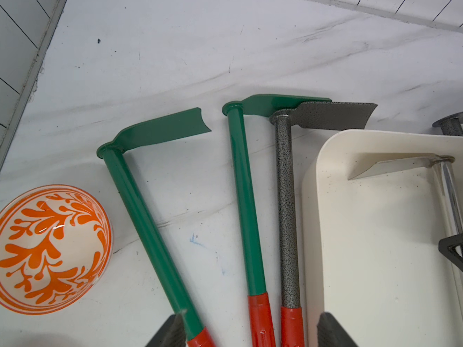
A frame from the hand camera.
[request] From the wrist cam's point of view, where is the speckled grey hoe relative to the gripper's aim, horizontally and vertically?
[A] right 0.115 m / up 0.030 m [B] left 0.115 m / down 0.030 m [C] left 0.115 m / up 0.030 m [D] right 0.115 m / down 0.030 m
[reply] [A] right 0.115 m / up 0.030 m
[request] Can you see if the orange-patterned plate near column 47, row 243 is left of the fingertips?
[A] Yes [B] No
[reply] [A] Yes
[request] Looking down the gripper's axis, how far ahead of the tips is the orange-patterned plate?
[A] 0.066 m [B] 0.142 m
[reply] [B] 0.142 m
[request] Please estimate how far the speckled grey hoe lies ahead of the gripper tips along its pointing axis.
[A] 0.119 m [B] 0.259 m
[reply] [B] 0.259 m
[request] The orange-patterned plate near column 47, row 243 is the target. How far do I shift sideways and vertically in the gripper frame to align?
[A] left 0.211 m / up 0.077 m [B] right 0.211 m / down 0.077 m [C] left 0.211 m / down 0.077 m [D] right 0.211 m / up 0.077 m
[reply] [C] left 0.211 m / down 0.077 m
